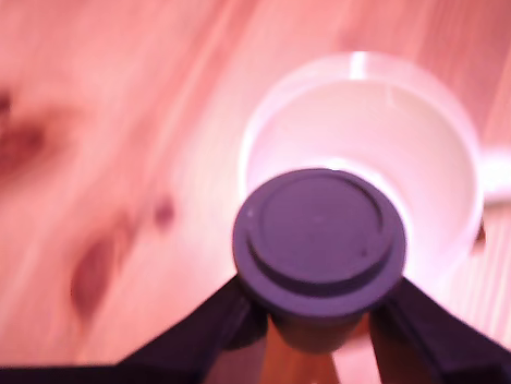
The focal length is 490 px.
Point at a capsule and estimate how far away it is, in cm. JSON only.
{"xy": [319, 246], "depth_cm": 8.6}
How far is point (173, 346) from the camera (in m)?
0.086
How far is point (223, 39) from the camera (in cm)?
27.6
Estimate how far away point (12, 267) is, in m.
0.234
